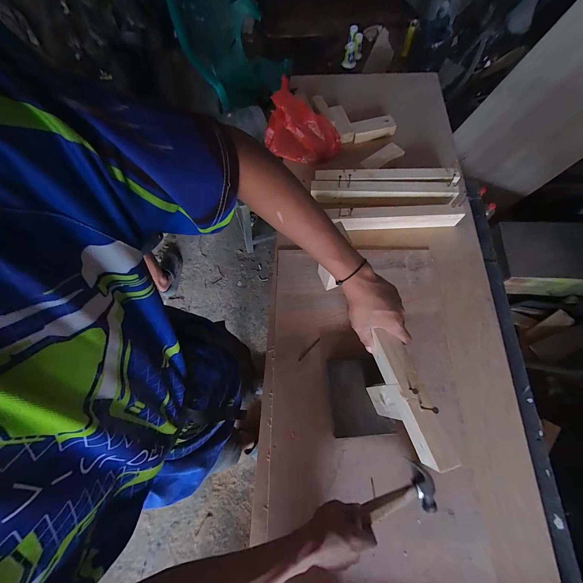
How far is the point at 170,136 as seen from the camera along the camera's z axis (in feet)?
0.800

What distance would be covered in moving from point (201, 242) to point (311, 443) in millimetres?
1536

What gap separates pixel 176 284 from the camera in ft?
5.453

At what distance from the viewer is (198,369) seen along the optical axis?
1.410 ft

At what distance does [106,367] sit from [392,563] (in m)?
0.646

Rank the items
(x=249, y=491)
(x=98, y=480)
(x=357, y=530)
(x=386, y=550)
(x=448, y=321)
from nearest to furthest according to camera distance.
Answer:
(x=98, y=480) → (x=357, y=530) → (x=386, y=550) → (x=448, y=321) → (x=249, y=491)

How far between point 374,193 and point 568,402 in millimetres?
1575

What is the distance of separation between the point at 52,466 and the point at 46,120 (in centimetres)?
23.6

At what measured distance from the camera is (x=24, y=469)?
0.538 feet

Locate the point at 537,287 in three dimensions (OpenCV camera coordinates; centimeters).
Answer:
(123.0, -1.9, 128.2)

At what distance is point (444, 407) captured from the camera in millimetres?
583

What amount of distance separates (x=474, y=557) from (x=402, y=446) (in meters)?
0.231

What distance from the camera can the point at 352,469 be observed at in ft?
1.804

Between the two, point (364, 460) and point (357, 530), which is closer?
point (357, 530)

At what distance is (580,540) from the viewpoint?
1190mm

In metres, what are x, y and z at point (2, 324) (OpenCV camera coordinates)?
(-0.169, 0.019, 0.149)

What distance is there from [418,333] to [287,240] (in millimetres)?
433

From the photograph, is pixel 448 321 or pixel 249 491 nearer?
pixel 448 321

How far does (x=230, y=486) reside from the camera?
4.047 ft

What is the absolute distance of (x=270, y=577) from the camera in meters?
0.335

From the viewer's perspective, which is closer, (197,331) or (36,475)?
(36,475)

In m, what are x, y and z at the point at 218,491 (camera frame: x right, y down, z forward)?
(-0.352, 0.967, 1.227)

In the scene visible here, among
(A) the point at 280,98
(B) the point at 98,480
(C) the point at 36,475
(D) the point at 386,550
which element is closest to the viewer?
(C) the point at 36,475
